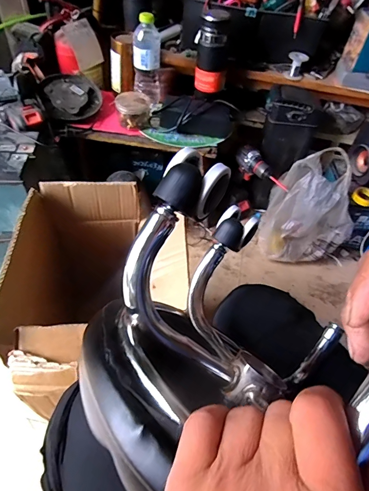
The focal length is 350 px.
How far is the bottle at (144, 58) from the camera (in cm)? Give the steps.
Opposite edges: (151, 13), (151, 104)
Physical size ≈ 22.6 cm
Size in pixels = 104 − 13 = 91 px
Distance from the camera = focal length × physical size / size in pixels = 350 × 22.6 / 91 = 86.9 cm
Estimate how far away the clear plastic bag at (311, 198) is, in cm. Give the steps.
Opposite edges: (310, 154), (310, 262)
Physical size ≈ 28.1 cm
Size in pixels = 262 − 154 = 108 px
Distance from the camera = focal length × physical size / size in pixels = 350 × 28.1 / 108 = 91.1 cm
